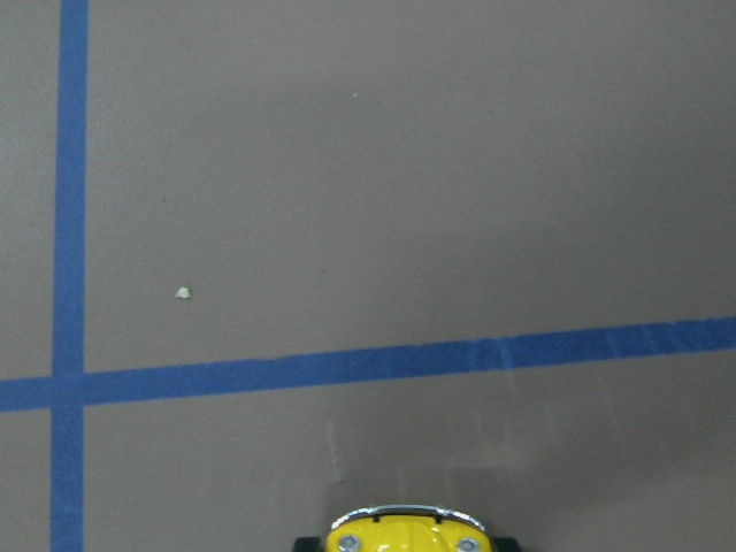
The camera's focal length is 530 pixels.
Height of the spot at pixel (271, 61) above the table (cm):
0.0
